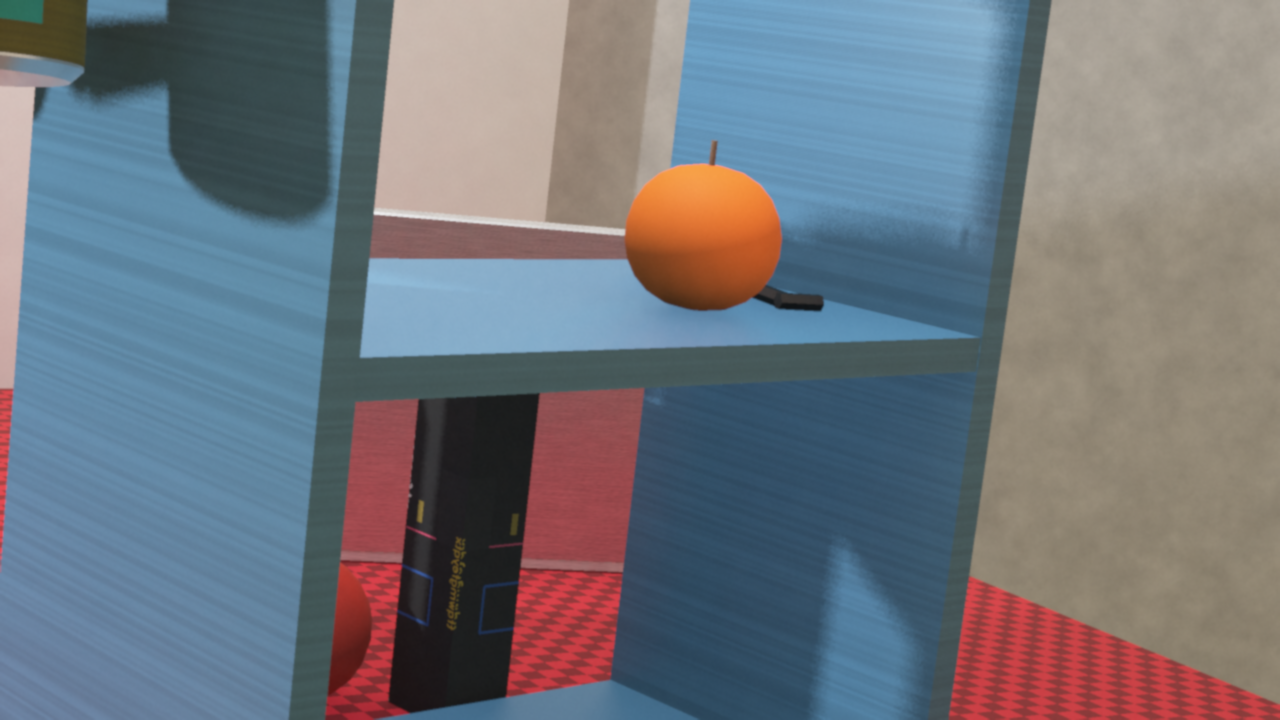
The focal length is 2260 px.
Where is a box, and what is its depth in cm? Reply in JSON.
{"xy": [462, 550], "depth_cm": 103.3}
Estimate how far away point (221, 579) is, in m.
0.754
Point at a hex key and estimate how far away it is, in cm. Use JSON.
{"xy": [790, 300], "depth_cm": 94.7}
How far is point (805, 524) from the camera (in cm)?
100.9
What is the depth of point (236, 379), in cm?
74.4
